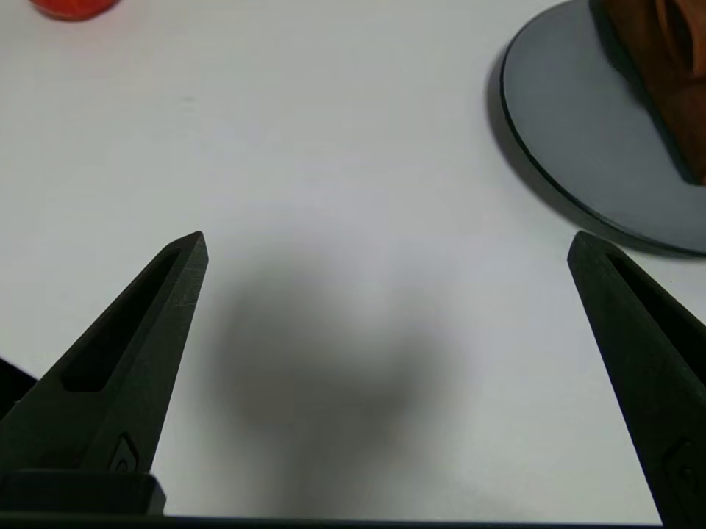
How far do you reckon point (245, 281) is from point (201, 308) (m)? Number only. 0.029
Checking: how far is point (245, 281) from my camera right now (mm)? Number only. 275
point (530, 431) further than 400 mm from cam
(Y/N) N.
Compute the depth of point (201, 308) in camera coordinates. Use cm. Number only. 26.4
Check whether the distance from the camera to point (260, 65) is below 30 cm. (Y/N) N.
